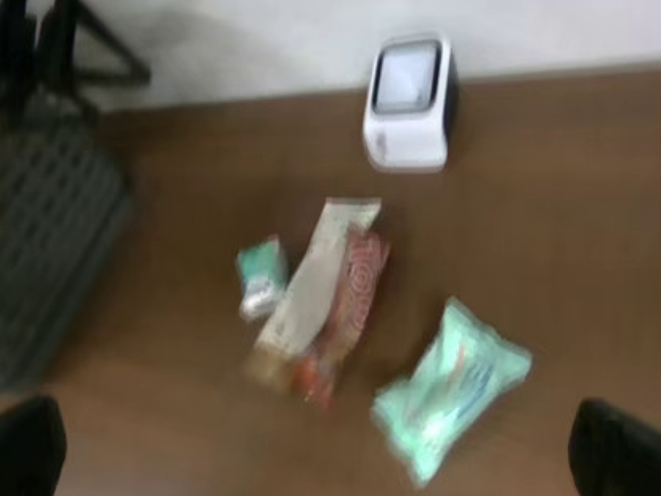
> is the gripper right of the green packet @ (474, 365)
No
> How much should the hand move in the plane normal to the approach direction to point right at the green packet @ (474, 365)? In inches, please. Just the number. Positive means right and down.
(4.7, 7.3)
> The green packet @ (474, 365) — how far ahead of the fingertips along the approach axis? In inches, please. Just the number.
9.7
